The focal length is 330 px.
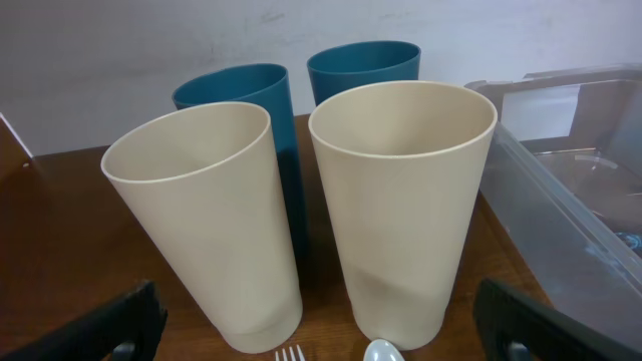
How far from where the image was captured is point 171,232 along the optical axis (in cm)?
15.8

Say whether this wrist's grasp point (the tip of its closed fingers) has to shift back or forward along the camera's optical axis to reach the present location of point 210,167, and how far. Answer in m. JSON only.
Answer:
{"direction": "forward", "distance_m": 0.046}

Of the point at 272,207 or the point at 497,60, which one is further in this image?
the point at 497,60

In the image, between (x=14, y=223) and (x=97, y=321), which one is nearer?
(x=97, y=321)

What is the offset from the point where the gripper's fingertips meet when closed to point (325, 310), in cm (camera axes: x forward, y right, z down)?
(16.8, 0.3, 7.1)

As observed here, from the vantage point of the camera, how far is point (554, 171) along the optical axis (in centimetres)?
35.9

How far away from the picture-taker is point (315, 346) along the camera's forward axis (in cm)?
24.0

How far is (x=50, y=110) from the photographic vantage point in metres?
0.571

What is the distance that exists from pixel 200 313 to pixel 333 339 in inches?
4.66

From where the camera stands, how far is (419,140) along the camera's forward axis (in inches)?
8.09

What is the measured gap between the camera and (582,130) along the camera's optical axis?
37.6cm

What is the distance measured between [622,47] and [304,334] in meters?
0.636

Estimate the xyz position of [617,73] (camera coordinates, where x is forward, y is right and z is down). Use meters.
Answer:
(0.343, 0.314, -0.114)

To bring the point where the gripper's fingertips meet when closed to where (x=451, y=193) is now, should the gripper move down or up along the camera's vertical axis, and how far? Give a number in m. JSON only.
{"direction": "up", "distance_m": 0.028}

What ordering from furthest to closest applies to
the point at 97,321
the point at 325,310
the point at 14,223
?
the point at 14,223 → the point at 325,310 → the point at 97,321

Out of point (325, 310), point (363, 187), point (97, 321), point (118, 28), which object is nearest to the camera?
point (97, 321)

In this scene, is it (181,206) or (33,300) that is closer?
(181,206)

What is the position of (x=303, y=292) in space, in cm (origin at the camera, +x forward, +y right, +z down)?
(28.2, -1.7, 9.6)

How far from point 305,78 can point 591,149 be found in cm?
40.3

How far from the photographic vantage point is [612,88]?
1.138 ft

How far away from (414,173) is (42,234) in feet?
1.598

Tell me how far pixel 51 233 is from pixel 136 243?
13.9 cm

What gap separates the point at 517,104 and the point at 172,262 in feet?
1.239

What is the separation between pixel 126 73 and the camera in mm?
533

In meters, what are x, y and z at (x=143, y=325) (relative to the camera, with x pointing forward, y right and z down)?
(0.085, -0.047, 0.038)

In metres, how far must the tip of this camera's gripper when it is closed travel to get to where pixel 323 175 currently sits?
0.077

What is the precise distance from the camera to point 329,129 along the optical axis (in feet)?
0.598
